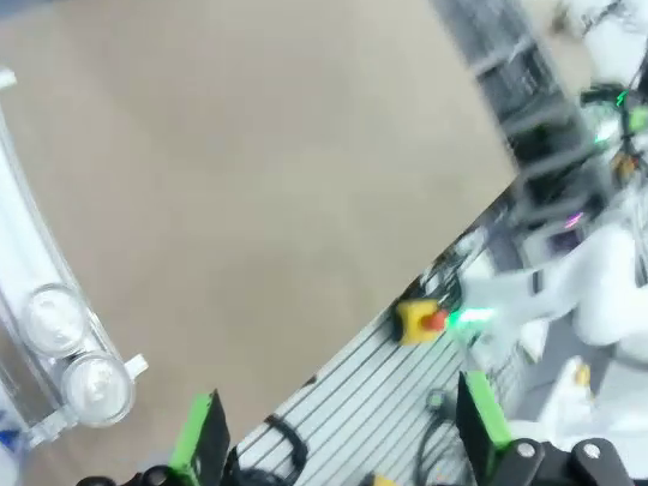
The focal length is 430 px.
Operator: Which is farther from the spot the photo was taken from, the surface at column 359, row 99 or the surface at column 94, row 249?
Robot: The surface at column 359, row 99 is deeper.
Operator: Q: distance between the surface at column 109, row 11 and the surface at column 41, row 426?
Robot: Approximately 503 mm.
Operator: Report the depth value at the surface at column 109, row 11.
Robot: Maybe 470 mm.
Operator: Which of the surface at column 325, row 33 and the surface at column 475, row 239 is at the greater distance from the camera?
Robot: The surface at column 475, row 239 is the more distant one.
Operator: Q: distance between the surface at column 359, row 99 and the surface at column 94, row 249?
Robot: Roughly 481 mm in a straight line.
Operator: Estimate the camera's range to the surface at column 41, row 426.
Robot: The camera is 340 mm from the surface at column 41, row 426.
